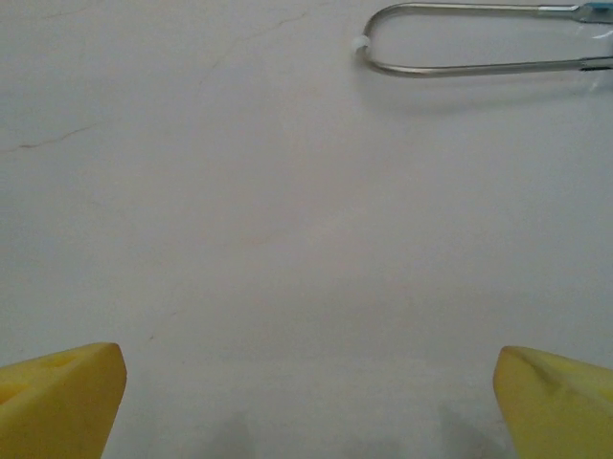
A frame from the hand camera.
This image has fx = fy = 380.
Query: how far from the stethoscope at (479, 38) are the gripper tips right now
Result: 22.9 cm
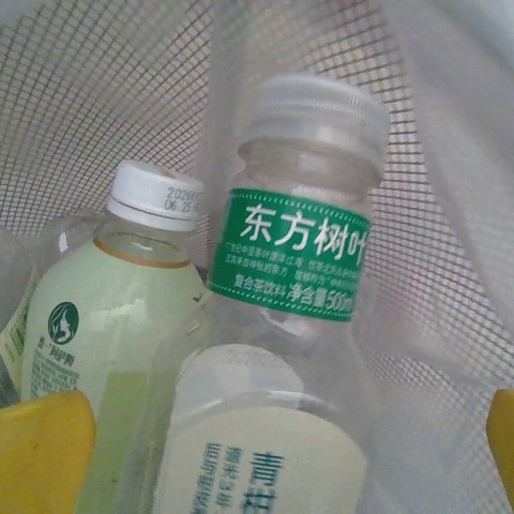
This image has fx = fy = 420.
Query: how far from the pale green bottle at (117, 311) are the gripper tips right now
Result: 6.9 cm
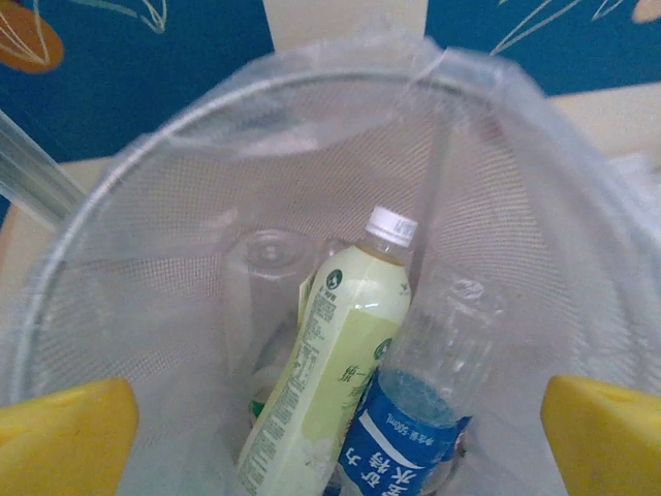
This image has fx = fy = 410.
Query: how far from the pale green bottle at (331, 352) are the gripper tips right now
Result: 15.9 cm
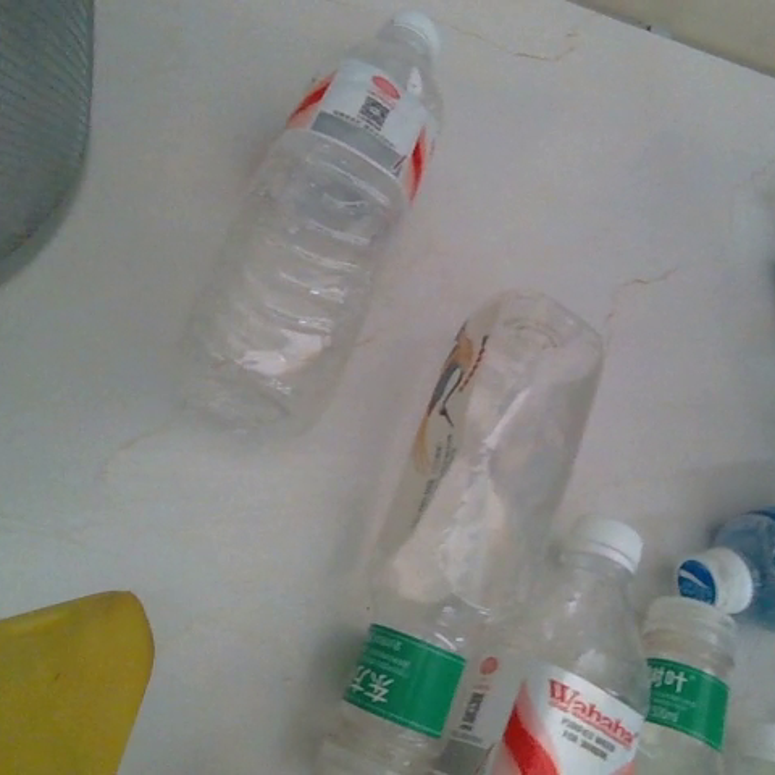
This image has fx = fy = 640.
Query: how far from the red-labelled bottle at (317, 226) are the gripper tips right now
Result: 18.2 cm
